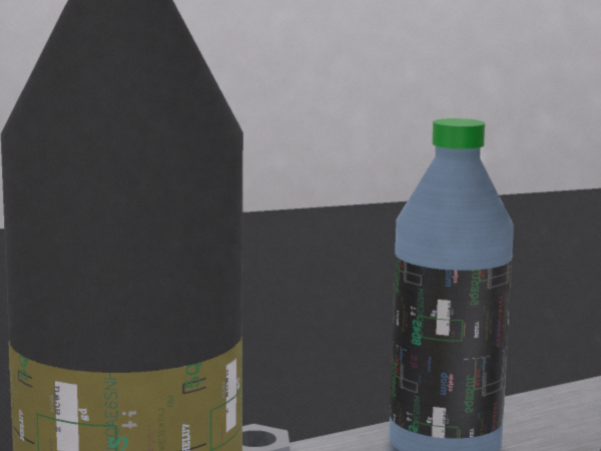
(1) I need to know: is the surface at (33, 304) nearer the camera than the nut seen at (264, 448) is?
Solution: Yes
(2) Tell me which of the surface at (188, 384) and the surface at (406, 380) sits nearer to the lens.
Solution: The surface at (188, 384)
(3) camera to the bottle seen at (451, 305) distance pls
Answer in mm.
Solution: 735 millimeters
(4) is the surface at (495, 331) closer than 1700 millimeters to the camera
Solution: Yes
(5) depth from camera for the surface at (492, 320)
Answer in mm.
Solution: 744 millimeters
